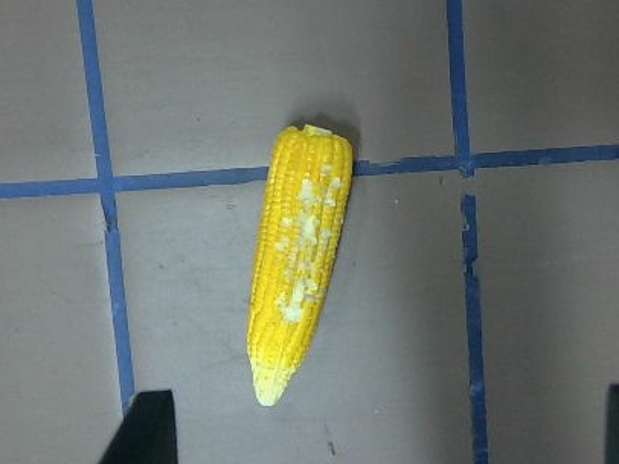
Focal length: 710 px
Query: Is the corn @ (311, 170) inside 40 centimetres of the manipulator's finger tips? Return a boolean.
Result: true
